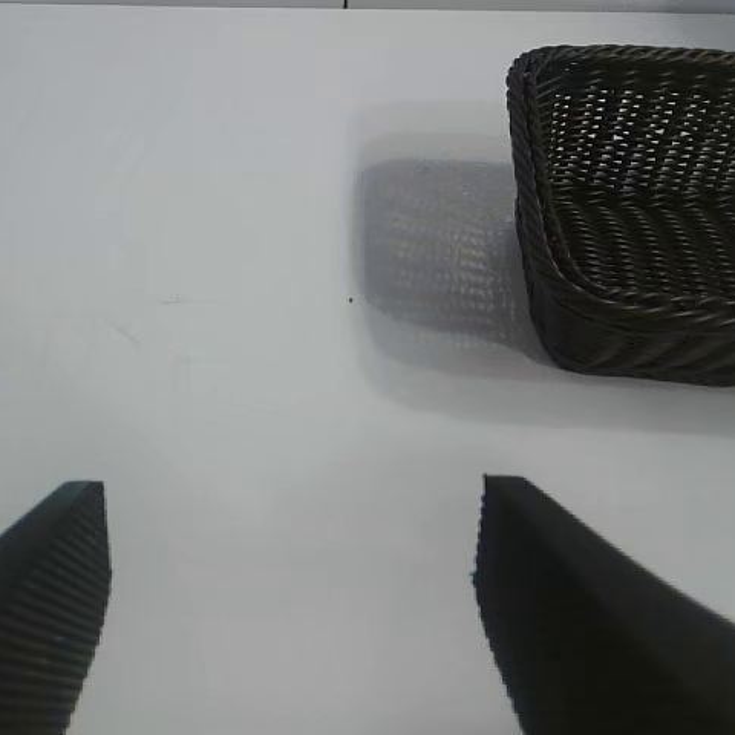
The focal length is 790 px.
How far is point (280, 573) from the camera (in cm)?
35.8
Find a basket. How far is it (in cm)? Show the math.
Location: (646, 149)
Opposite edges: (644, 48), (644, 377)
Size in the image = 377 - 48 = 329 px
True size ~ 19.1 cm
Distance from the camera = focal length * true size / size in the image = 790 * 19.1 / 329 = 45.9 cm
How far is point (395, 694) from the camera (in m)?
0.328
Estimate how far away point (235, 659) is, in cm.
33.4
